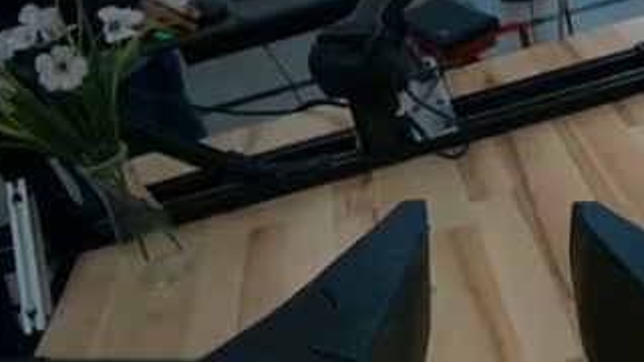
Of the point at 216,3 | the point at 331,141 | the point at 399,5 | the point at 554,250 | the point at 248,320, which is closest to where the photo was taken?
the point at 554,250

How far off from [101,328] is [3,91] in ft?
0.80

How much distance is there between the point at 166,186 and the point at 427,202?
0.33 m

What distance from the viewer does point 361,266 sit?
0.08 meters

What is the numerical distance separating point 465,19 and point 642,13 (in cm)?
90.9

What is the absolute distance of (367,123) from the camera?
2.344 feet

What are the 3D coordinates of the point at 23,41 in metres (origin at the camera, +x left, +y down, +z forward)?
(0.238, -0.115, 0.570)

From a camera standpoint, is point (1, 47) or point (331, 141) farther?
point (331, 141)

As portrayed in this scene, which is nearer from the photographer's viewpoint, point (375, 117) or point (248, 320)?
point (248, 320)

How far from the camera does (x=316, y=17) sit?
3.471 ft

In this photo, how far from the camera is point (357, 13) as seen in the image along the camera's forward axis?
67.5 centimetres

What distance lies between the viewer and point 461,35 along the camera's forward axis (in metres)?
2.15

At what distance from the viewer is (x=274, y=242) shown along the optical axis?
2.275ft

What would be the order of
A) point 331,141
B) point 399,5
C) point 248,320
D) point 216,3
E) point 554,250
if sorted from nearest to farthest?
point 554,250 < point 248,320 < point 399,5 < point 331,141 < point 216,3

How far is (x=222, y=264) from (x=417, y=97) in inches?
10.94

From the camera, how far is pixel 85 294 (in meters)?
0.73

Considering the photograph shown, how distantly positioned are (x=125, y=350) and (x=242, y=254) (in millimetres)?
133

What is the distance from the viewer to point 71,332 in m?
0.69

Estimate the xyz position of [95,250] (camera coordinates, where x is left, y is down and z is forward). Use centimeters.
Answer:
(24.4, 7.4, 78.8)

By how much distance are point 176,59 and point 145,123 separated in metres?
0.50

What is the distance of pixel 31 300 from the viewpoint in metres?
0.72

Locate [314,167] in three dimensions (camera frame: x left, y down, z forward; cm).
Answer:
(0.5, -1.6, 74.2)

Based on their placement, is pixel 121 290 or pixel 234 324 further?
pixel 121 290
